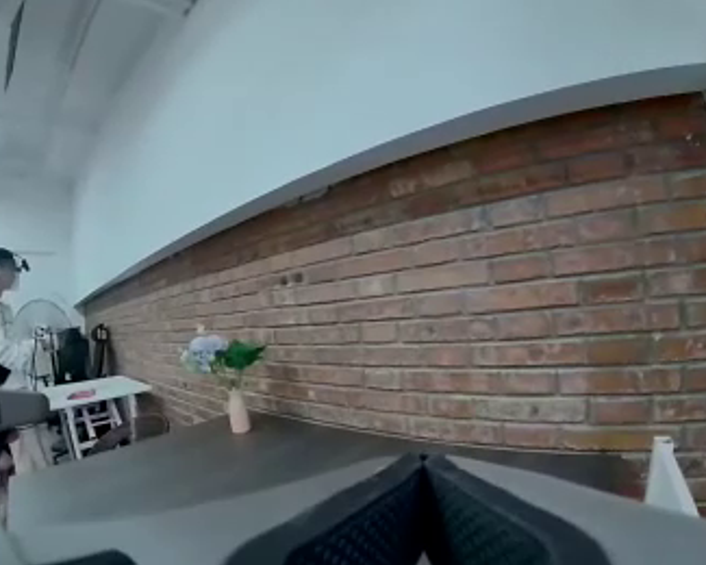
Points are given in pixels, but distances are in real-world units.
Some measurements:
[INFO] pixel (161,327)–pixel (665,190) distance: 224.3 cm.
[INFO] pixel (654,170)–pixel (133,424) distance: 224.8 cm.
[INFO] pixel (227,94)–pixel (665,285) distance: 138.8 cm.
[INFO] pixel (665,190) distance from lens: 41.2 cm.
[INFO] which farther pixel (133,424) or pixel (654,170): Pixel (133,424).
[INFO] depth reading for pixel (231,144): 104.0 cm.
[INFO] pixel (665,285) z-depth: 41.6 cm.
[INFO] pixel (161,327) compared to pixel (227,94), nearer: Pixel (227,94).
